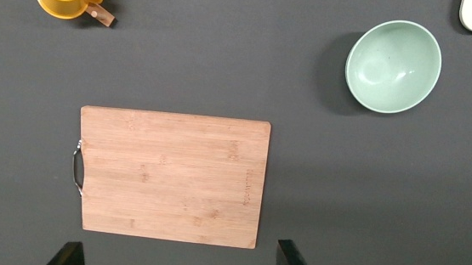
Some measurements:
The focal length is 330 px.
Question: Real dimensions only: which is smaller, the green bowl at pixel 393,65 or the cutting board at pixel 170,176?
Answer: the green bowl

Question: Which direction, right or left, gets the cutting board at pixel 170,176 over to the green bowl at pixel 393,65?
Answer: right

Question: To get to the cutting board at pixel 170,176, what vertical direction in the photo does the green bowl at pixel 393,65 need to move in?
Answer: down

